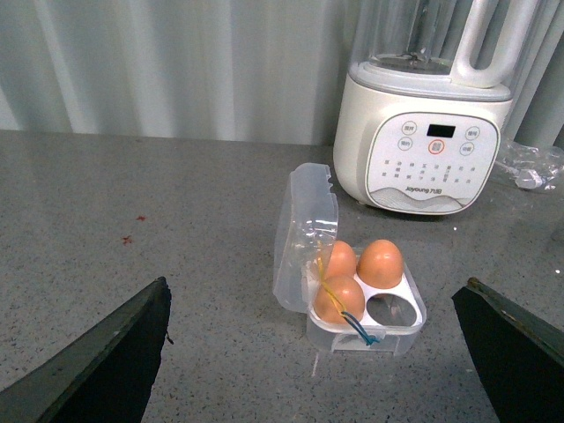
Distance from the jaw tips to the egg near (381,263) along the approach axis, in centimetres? 16.9 centimetres from the fingertips.
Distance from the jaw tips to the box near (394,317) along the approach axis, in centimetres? 13.3 centimetres from the fingertips.
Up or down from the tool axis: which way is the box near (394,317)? It's down in the gripper's frame.
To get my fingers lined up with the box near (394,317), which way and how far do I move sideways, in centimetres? Should be 8.5 centimetres to the right.
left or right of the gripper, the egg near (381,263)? From what I can see, right.
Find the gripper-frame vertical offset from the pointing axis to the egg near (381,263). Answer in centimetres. It's 12.1 centimetres down.
